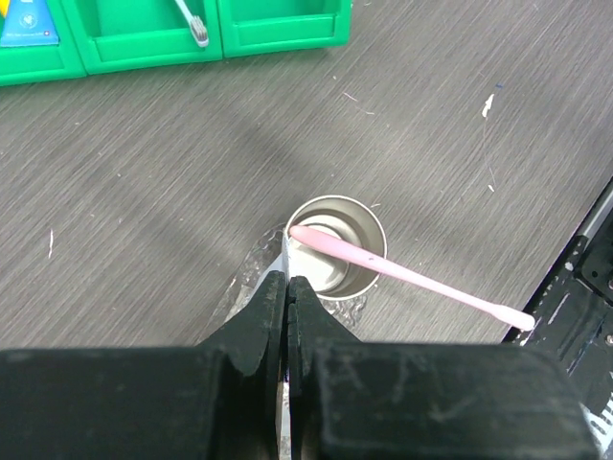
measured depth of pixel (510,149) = 17.3 in
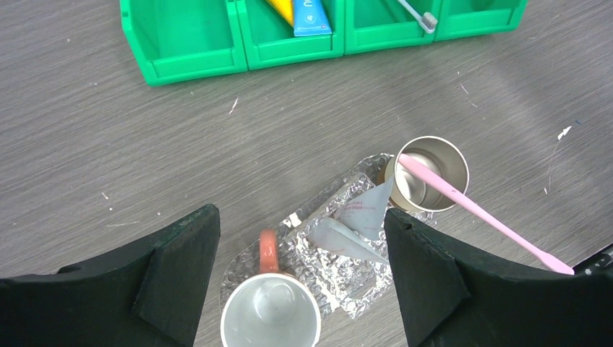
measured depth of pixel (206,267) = 5.1 in
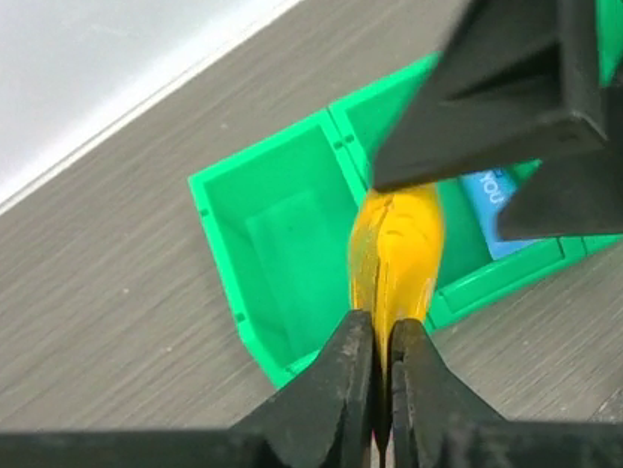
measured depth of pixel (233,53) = 25.4 in
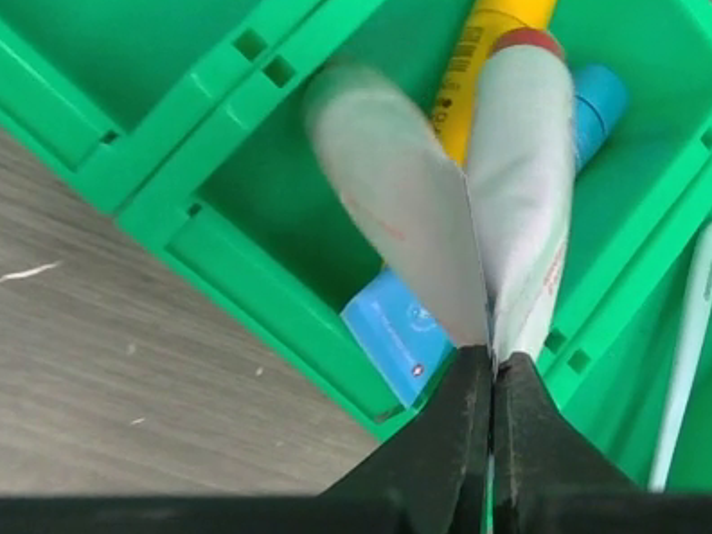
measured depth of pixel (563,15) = 11.5 in
